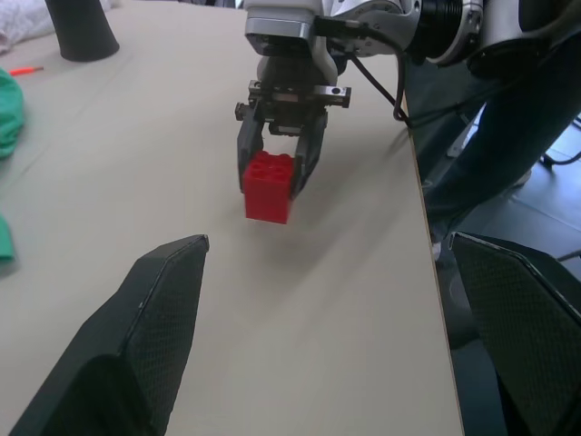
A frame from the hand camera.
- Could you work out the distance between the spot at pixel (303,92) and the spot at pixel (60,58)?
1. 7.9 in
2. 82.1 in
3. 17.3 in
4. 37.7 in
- 3
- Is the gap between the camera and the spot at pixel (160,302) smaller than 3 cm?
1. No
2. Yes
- 1
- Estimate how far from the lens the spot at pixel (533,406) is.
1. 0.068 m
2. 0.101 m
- 1
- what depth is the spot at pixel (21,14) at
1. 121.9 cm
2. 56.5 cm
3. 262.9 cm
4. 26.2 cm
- 2
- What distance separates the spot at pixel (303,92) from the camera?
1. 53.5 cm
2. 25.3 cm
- 2
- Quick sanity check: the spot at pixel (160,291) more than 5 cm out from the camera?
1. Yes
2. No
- 1
